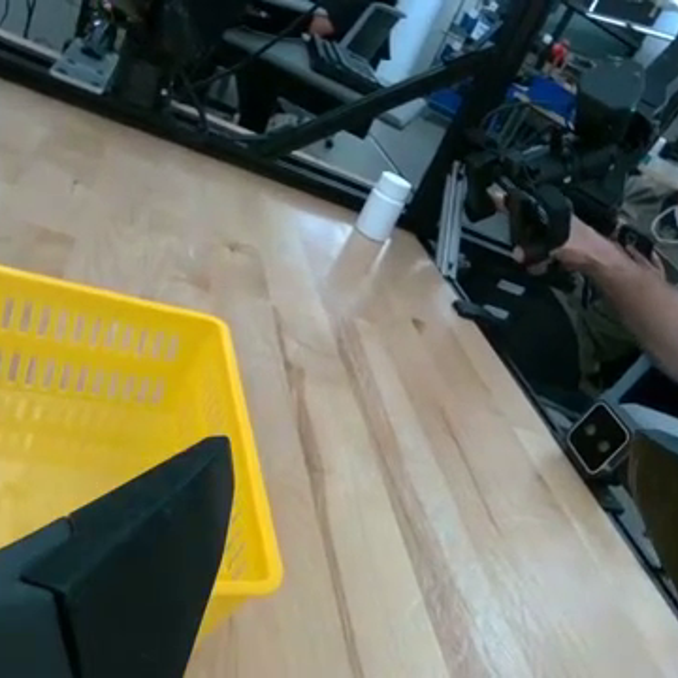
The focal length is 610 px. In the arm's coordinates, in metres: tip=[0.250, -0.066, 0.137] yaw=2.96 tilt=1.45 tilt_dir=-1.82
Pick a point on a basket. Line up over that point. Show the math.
Basket: pixel (72, 379)
Where the gripper would land: below the image
Error right in the image: about -0.099 m
Error up in the image: about 0.154 m
Image right, in the arm's axes = (cos(yaw), sin(yaw)) = (cos(2.96), sin(2.96)) = (-0.984, 0.181)
Image up, in the arm's axes = (-sin(yaw), cos(yaw)) = (-0.181, -0.984)
Move = error right * image right + error up * image up = -0.099 * (-0.984, 0.181) + 0.154 * (-0.181, -0.984) = (0.070, -0.169) m
New position = tip + move = (0.250, -0.066) + (0.070, -0.169) = (0.320, -0.235) m
Length of the move = sqrt(0.070^2 + (-0.169)^2) = 0.183 m
Lined up already (within 0.02 m)? 0.183 >= 0.02, so no
